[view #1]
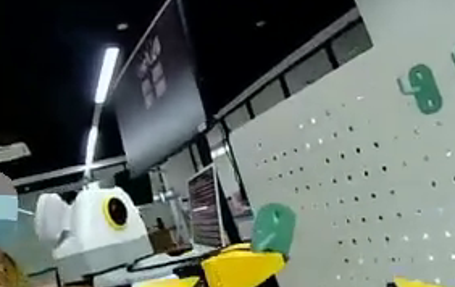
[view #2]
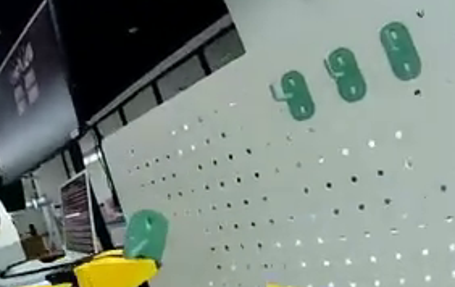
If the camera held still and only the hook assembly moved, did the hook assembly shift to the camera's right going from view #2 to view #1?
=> yes
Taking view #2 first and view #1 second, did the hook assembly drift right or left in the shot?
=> right
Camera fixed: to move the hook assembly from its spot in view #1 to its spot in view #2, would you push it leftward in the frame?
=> yes
